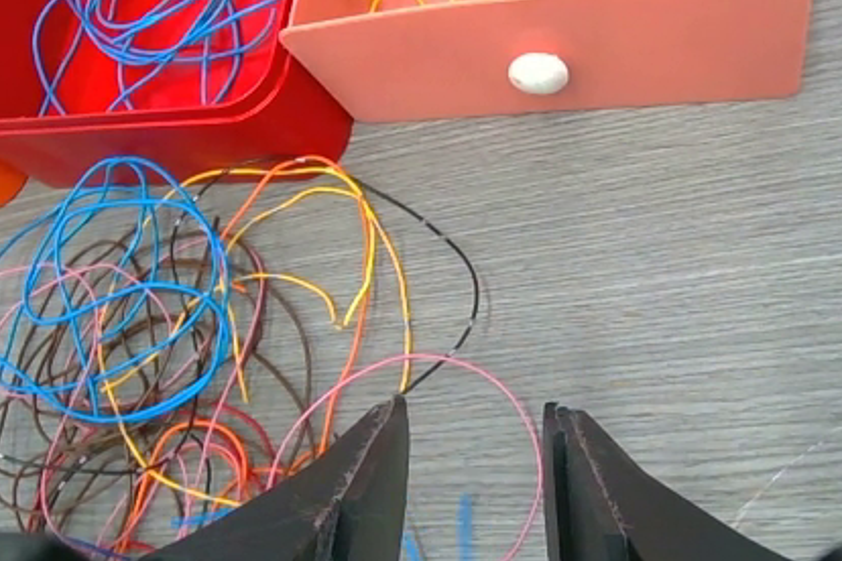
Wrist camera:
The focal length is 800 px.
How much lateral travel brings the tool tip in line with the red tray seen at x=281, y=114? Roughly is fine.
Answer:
left by 80 mm
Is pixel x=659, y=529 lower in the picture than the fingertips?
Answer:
yes
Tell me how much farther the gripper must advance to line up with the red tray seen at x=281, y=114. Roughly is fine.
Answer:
182 mm
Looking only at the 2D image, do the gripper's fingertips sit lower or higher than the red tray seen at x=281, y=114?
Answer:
lower
